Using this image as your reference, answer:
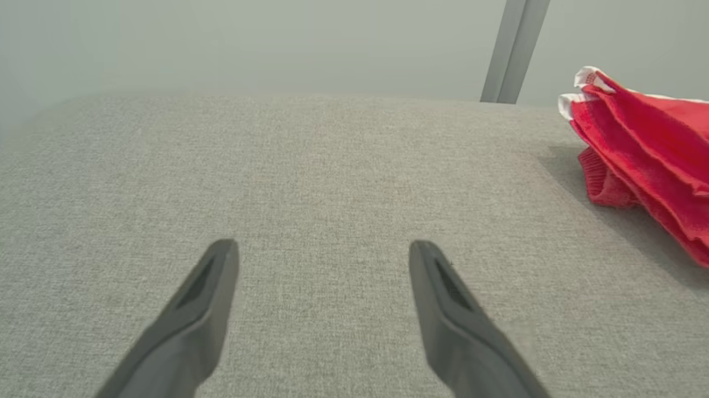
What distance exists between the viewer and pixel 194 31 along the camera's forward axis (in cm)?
70.5

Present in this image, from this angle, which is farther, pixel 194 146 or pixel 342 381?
pixel 194 146

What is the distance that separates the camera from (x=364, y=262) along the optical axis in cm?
24.3

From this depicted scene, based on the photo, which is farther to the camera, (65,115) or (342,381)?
(65,115)

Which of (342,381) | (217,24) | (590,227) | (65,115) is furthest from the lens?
(217,24)

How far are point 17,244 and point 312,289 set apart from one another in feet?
0.582

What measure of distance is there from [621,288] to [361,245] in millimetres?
144

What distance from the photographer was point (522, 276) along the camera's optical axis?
0.246 m

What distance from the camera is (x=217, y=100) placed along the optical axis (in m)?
0.431

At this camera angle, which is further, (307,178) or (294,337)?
(307,178)

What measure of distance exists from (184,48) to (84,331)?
0.639 meters

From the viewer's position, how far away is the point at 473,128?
40.3 centimetres

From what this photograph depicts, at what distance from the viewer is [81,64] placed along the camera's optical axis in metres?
0.716

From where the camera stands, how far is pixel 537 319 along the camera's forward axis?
22.4 cm

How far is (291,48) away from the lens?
738 mm

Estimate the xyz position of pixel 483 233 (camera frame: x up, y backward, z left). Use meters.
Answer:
(-0.022, -0.274, -0.079)

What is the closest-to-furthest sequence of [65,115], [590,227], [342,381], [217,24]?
[342,381]
[590,227]
[65,115]
[217,24]

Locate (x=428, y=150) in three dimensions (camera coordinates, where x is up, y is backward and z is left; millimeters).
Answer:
(38, -359, -59)

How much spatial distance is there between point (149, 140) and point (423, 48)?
0.545 metres

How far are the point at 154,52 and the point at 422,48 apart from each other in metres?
0.453

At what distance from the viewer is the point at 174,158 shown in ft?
1.048

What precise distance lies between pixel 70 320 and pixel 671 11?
3.020 ft

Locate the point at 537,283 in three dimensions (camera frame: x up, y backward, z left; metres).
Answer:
(-0.047, -0.243, -0.099)
